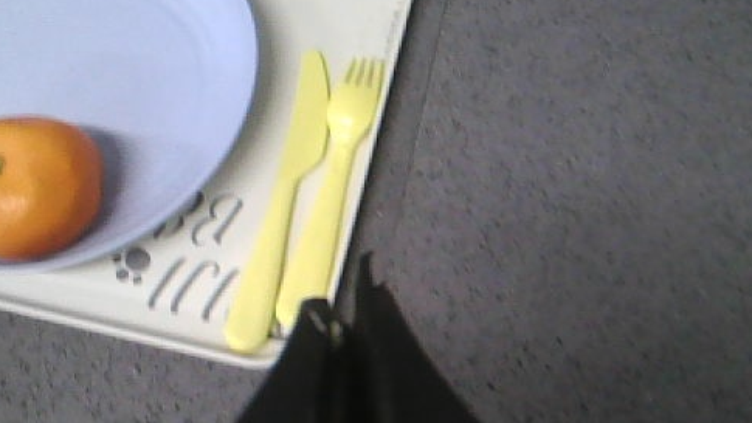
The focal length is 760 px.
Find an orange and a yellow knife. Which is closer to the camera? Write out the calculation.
Orange: pixel (22, 188), depth ≈ 35.0 cm
Yellow knife: pixel (281, 202), depth ≈ 39.4 cm
Comparison: 35.0 < 39.4
Closer to the camera: orange
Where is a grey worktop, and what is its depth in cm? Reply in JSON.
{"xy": [619, 130], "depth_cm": 39.9}
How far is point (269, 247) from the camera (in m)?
0.384
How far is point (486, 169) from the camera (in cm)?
39.8
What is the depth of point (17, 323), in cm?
38.7
